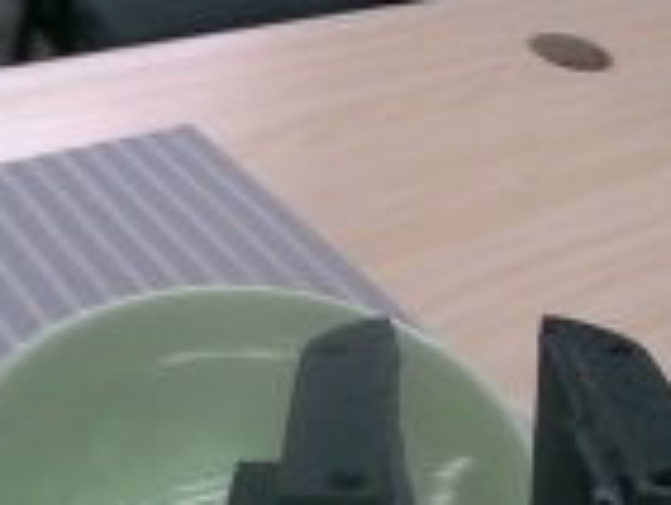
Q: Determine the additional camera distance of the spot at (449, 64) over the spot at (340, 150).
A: Roughly 9.4cm.
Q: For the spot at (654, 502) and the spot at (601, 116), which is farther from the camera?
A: The spot at (601, 116) is farther.
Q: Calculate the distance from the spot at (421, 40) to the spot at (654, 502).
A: I'd say 52.9cm.
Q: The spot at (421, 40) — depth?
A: Estimated at 58.3cm.
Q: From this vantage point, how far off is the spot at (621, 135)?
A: Close to 52.3cm.
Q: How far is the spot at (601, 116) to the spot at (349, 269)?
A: Around 20.9cm, point to point.
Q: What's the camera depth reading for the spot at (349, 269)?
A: I'd estimate 39.5cm.
